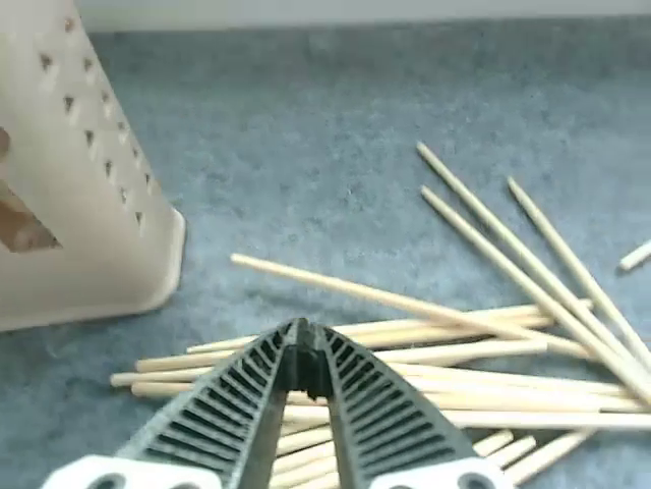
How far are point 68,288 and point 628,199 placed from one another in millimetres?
291

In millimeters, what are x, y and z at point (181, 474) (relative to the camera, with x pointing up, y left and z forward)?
(-36, 24, 72)

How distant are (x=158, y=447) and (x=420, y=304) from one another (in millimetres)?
149

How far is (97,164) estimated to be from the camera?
186 mm

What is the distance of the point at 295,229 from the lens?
26.2 cm

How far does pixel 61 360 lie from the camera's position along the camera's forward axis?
220mm

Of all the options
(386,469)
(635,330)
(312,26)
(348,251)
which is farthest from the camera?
(312,26)

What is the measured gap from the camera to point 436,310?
0.210 m

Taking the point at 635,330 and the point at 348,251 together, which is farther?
the point at 348,251

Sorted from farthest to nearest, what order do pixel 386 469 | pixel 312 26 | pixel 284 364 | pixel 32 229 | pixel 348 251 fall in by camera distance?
pixel 312 26 > pixel 348 251 > pixel 32 229 > pixel 284 364 > pixel 386 469

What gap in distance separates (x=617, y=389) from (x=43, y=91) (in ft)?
0.797

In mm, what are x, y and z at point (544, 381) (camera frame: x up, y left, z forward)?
(-56, -86, 191)

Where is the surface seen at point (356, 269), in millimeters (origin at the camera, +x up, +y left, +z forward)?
(-13, -10, 240)

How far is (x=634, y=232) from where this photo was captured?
0.789ft

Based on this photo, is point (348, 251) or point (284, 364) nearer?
point (284, 364)

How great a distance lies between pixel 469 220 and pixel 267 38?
27.0 cm

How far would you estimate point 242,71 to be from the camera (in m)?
0.379

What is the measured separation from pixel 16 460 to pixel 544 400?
0.721ft

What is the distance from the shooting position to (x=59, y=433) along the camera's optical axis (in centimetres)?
19.7

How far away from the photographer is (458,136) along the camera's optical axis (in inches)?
11.96

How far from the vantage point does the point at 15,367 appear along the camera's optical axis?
21.9cm

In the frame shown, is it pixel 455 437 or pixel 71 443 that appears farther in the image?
pixel 71 443

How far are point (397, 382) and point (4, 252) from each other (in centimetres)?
17.2
